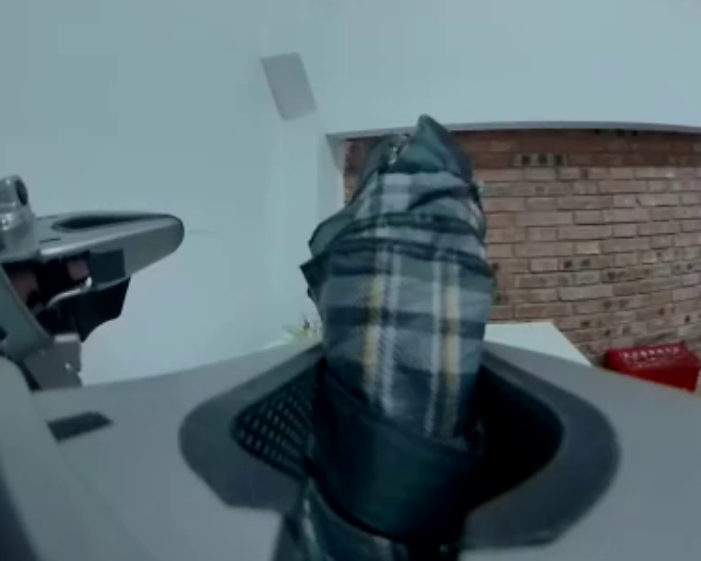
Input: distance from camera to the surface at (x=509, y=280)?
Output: about 0.991 m
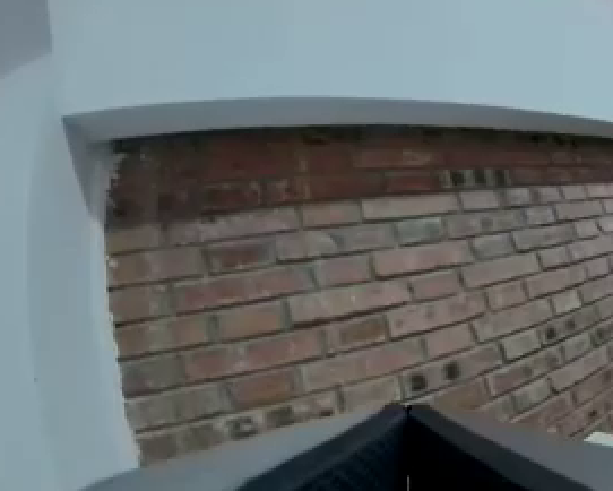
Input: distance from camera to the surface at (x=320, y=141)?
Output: about 0.724 m
